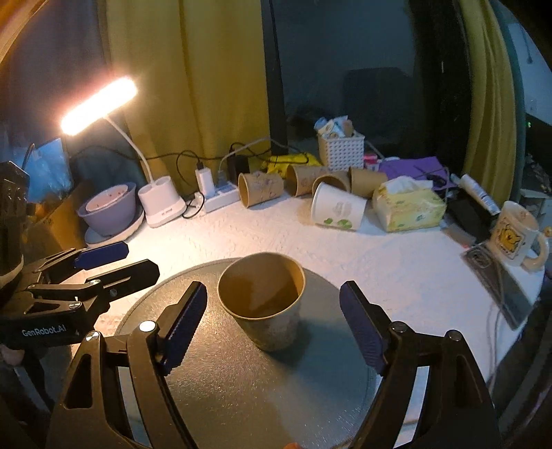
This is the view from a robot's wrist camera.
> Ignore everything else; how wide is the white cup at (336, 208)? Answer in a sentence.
My estimate is 3.3 inches.
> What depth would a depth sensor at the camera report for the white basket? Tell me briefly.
17.9 inches or so.
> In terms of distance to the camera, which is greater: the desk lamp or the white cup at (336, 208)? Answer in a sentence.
The more distant is the desk lamp.
